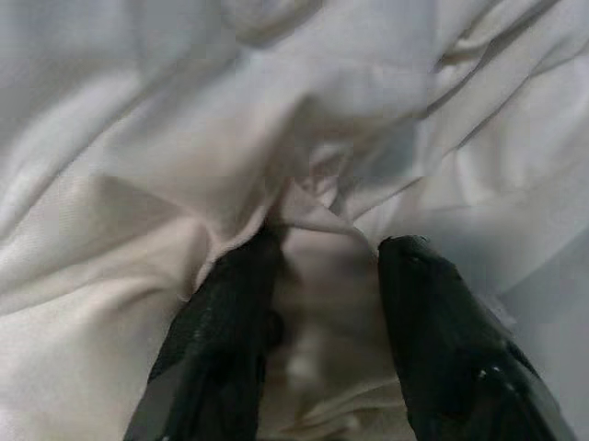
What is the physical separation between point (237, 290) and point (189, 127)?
0.102 feet

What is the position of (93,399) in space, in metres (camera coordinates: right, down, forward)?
(-0.040, 0.035, 0.074)

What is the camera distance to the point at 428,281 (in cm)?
7.4

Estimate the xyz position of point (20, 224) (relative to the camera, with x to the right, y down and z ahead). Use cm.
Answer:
(-5.1, 0.0, 6.8)

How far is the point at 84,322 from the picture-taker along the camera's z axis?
2.93 inches

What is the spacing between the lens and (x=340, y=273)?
0.100m

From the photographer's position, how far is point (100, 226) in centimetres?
7.1

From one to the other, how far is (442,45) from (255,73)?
0.040 m

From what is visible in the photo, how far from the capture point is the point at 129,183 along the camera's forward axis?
67 mm

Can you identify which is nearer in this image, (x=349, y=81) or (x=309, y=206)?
(x=349, y=81)

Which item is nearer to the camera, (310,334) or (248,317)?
(248,317)

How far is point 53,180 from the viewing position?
66mm

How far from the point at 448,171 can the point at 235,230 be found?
69 millimetres

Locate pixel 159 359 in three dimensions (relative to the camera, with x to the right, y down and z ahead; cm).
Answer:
(-2.3, 2.3, 6.3)

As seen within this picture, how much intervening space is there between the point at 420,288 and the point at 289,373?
3.8 centimetres

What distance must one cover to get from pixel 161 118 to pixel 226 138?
0.038 feet

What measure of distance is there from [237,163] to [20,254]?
44 mm

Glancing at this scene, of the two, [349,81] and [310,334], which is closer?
[349,81]

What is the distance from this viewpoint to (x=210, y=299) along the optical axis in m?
0.068

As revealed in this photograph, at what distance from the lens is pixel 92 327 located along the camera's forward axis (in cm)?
7.5

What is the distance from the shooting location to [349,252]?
0.101 meters
